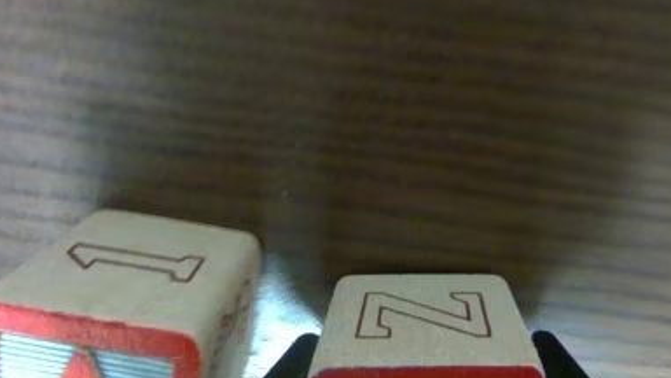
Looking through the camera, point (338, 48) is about 89 mm away.
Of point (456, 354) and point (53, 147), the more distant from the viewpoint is point (53, 147).
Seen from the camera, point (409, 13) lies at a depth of 86 mm.
